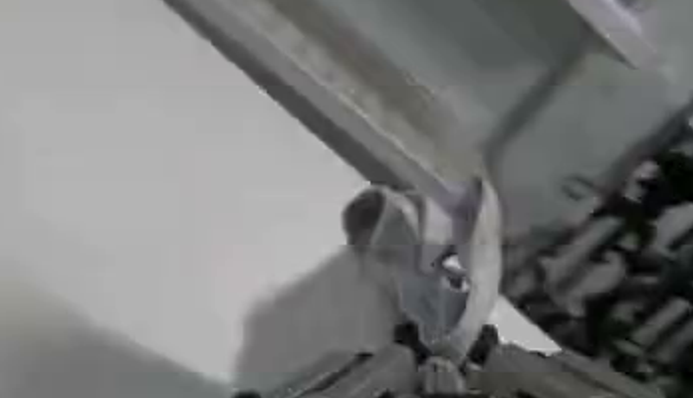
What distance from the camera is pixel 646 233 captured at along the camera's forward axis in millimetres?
1127

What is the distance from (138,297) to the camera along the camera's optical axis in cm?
35.0

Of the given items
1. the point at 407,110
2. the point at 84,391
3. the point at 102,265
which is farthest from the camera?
the point at 407,110

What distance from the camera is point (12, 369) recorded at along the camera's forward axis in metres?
0.278

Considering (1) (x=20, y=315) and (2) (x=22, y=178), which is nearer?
(1) (x=20, y=315)

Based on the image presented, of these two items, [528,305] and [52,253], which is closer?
[52,253]

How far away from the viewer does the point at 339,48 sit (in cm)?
116.5

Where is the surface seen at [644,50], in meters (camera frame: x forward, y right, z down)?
(0.928, 0.441, -0.219)

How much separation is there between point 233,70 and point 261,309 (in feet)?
0.974

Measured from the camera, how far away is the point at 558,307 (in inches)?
46.78

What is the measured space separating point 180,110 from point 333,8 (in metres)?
0.838

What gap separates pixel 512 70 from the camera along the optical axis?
1299 millimetres

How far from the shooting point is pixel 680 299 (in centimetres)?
124.1

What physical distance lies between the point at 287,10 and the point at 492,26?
416mm

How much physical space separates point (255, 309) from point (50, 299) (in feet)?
0.409

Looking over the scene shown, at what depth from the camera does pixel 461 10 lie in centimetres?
126.5

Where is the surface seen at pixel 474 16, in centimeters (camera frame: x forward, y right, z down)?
(126.7, 25.5, -35.9)

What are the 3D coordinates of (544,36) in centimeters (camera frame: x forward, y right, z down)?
(126.5, 39.5, -32.2)

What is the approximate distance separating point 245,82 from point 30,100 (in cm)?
24.8

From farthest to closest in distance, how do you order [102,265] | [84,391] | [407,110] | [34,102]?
[407,110], [34,102], [102,265], [84,391]

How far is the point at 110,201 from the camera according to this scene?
0.388 m

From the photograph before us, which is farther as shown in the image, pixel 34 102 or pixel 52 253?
pixel 34 102

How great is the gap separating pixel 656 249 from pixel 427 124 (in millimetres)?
457
